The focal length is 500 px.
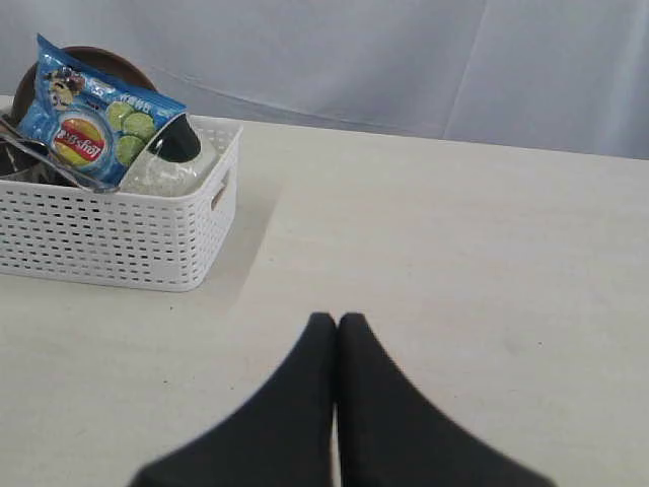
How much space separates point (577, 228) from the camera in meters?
0.495

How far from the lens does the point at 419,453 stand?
0.204 feet

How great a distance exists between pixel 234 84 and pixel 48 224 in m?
0.625

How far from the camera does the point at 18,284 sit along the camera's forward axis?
0.387 m

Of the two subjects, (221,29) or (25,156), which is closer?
(25,156)

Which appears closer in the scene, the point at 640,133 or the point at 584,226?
the point at 584,226

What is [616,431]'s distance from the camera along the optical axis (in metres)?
0.306

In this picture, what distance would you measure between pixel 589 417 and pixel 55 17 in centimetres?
98.8

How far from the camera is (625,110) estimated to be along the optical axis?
841 mm

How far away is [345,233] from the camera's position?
18.32 inches

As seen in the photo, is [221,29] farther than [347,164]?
Yes

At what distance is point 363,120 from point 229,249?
557mm

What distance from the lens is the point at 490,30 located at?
2.654 ft

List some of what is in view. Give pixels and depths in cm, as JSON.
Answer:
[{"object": "basket", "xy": [123, 236], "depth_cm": 36.5}]

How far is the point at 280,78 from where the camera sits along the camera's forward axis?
0.911m

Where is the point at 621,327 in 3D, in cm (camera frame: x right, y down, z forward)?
(22.5, 7.8, 38.2)

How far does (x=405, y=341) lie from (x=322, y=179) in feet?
0.799

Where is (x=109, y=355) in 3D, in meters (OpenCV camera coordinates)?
(-0.142, 0.087, 0.335)
